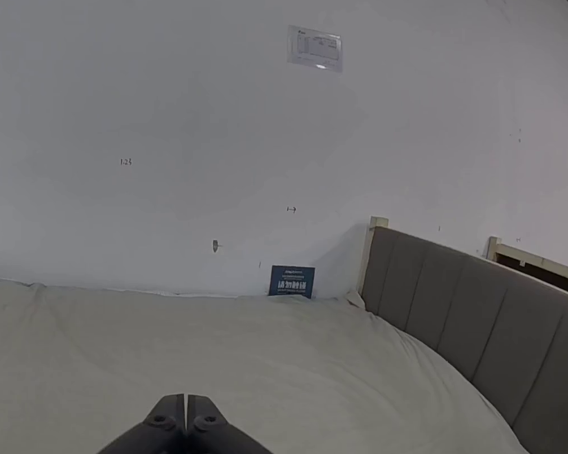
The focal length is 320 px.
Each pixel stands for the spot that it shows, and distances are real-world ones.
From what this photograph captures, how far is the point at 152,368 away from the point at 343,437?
408 mm

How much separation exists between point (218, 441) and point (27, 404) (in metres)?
0.562

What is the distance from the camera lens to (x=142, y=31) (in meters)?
0.961

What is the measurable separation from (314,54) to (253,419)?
1222mm

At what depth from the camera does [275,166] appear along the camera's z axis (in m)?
1.177

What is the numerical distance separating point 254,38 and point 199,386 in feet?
3.788

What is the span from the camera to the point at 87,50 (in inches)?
35.68

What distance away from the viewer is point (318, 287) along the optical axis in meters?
1.290

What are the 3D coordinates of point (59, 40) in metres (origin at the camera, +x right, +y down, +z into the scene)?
(-0.765, -0.735, 0.863)

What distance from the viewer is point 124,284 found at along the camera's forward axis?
41.67 inches

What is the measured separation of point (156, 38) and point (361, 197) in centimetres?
98.2

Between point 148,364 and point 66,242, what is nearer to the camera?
point 148,364

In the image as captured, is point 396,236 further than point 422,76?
No

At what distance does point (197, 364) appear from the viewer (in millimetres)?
644

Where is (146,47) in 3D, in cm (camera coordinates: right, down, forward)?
(-44.7, -66.6, 97.5)

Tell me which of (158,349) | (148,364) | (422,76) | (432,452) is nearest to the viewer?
(432,452)

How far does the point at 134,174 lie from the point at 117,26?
582 millimetres

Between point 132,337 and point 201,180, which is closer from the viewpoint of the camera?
point 132,337

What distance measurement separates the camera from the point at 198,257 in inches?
44.59

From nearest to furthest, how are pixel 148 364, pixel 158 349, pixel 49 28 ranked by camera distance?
pixel 148 364 → pixel 158 349 → pixel 49 28

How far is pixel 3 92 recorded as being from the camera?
2.677 feet

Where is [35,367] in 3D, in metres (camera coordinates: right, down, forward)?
(-0.488, 0.285, 0.465)

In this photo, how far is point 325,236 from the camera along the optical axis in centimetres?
127.0
